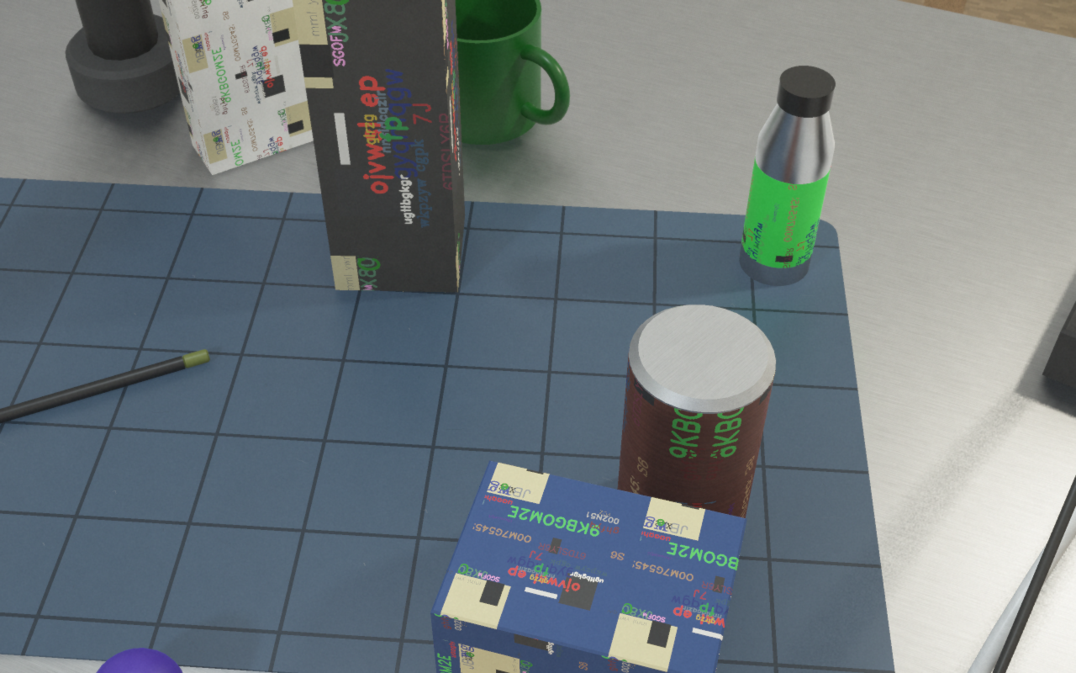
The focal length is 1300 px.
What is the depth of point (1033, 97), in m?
0.92
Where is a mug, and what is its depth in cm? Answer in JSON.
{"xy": [503, 71], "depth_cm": 84.4}
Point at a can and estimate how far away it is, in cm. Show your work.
Pixel: (695, 408)
Opposite edges: (625, 391), (765, 419)
Size in pixels = sqrt((765 - 625)^2 + (419 - 391)^2) = 143 px
Physical size: about 6.4 cm
Distance = focal length * physical size / size in pixels = 1300 * 6.4 / 143 = 58.2 cm
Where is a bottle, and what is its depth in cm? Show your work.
Pixel: (789, 179)
Opposite edges: (753, 168), (827, 183)
Size in pixels = sqrt((827 - 753)^2 + (183 - 168)^2) = 76 px
Physical size: about 4.2 cm
Distance = focal length * physical size / size in pixels = 1300 * 4.2 / 76 = 71.8 cm
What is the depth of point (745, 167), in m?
0.87
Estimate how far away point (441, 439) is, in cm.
70.5
